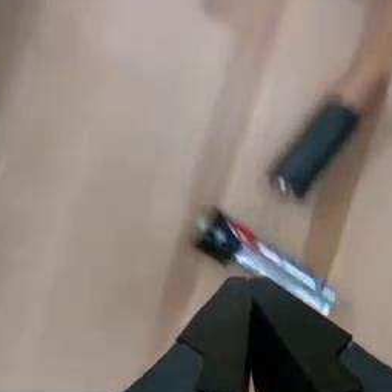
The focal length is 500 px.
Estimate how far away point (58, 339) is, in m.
0.14
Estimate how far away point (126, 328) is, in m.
0.15
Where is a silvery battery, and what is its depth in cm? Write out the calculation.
Pixel: (270, 255)
Edge pixels: (200, 224), (332, 310)
Size in pixels = √((332 − 200)² + (310 − 224)²) = 158 px
Actual size ≈ 5.1 cm
Distance from the camera = focal length × actual size / size in pixels = 500 × 5.1 / 158 = 16.1 cm
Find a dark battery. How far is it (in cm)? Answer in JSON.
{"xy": [317, 149], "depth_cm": 14.9}
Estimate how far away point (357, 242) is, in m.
0.17
